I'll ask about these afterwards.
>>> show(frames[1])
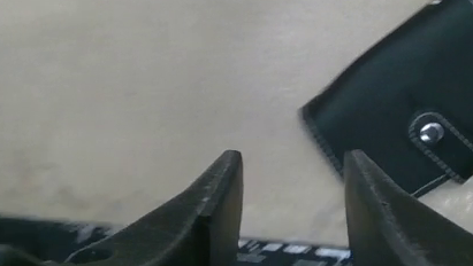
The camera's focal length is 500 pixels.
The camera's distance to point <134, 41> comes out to 31.5 centimetres.
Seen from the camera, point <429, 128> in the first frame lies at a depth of 23.2 centimetres.
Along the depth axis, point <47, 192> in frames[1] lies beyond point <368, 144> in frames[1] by 11.4 centimetres.
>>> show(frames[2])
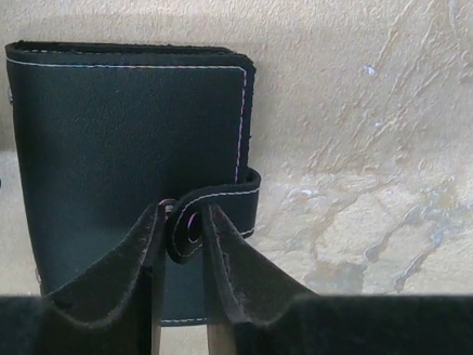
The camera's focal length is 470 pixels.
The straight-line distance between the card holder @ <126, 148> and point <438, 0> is 10.8 centimetres.
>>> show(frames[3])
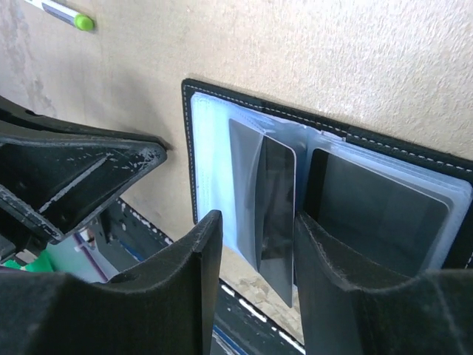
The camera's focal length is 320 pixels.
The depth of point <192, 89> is 18.1 centimetres.
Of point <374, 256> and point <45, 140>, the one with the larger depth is point <45, 140>.
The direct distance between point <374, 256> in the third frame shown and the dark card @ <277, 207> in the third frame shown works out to 5.1 centimetres.
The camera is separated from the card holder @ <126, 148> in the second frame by 14.6 centimetres.
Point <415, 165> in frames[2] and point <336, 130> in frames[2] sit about 3.4 centimetres from each other.
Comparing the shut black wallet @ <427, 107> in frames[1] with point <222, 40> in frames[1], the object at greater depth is point <222, 40> in frames[1].
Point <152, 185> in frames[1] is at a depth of 32.7 centimetres.
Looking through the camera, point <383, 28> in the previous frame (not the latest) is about 15.4 centimetres away.
